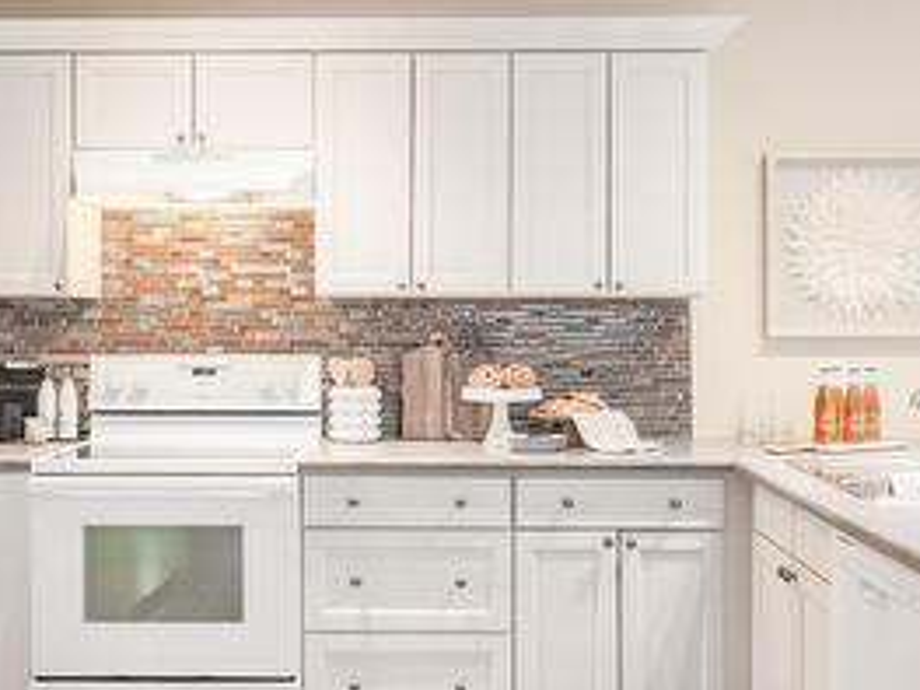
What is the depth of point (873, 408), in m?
4.43
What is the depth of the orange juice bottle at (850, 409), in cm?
440.6
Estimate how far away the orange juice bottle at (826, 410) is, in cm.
440.6
